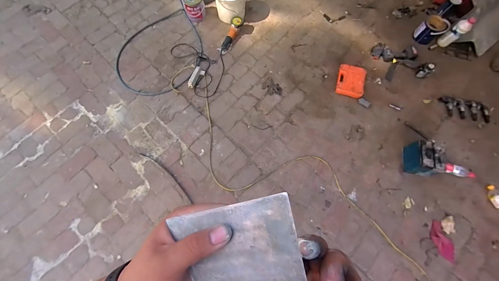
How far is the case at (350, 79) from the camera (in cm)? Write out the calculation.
Edge pixels: (354, 65), (349, 96)
Physical span ≈ 22.9 cm
Span in the image = √((354 - 349)² + (96 - 65)²) = 31 px
Focal length ≈ 230 px
Depth = focal length × physical span / span in the image = 230 × 22.9 / 31 = 169.9 cm
